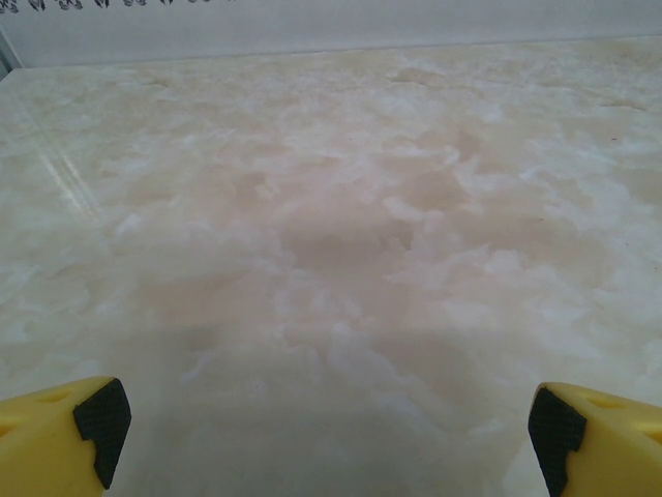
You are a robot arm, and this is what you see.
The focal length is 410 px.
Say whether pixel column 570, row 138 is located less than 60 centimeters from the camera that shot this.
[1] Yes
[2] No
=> [1] Yes
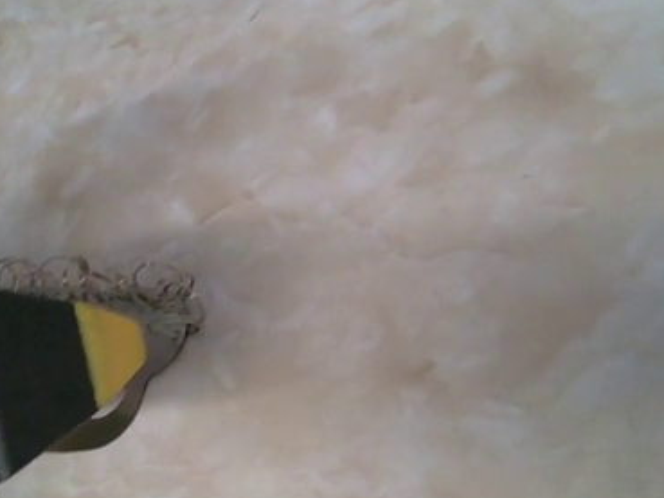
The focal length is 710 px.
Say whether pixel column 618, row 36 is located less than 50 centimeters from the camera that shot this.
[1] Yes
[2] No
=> [1] Yes
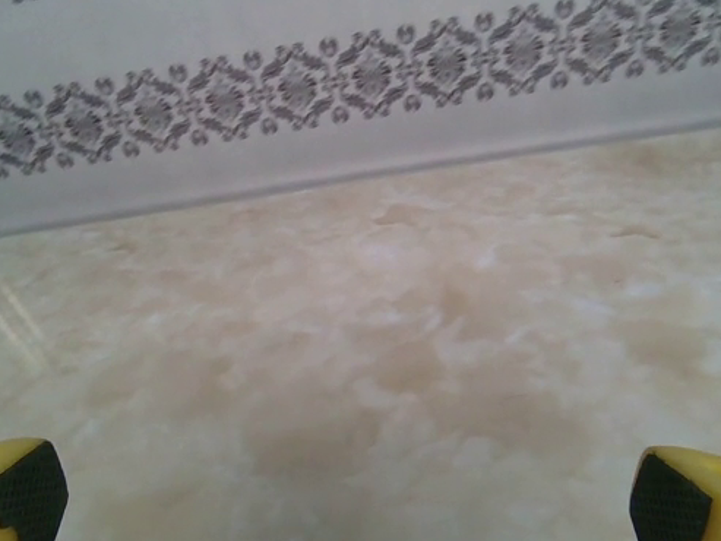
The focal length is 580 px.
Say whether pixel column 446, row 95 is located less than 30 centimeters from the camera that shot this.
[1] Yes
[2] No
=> [2] No
